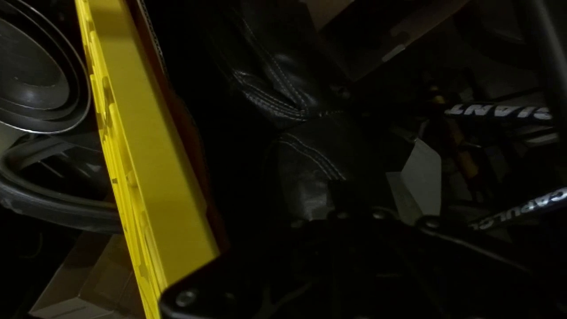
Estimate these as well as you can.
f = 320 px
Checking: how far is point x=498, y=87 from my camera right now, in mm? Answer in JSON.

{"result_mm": 1080}

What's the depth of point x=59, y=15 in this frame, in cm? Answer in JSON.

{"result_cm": 58.7}

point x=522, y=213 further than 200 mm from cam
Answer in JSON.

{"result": true}

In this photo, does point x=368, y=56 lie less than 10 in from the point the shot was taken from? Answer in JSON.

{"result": false}

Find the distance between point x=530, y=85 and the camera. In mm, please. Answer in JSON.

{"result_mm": 1054}

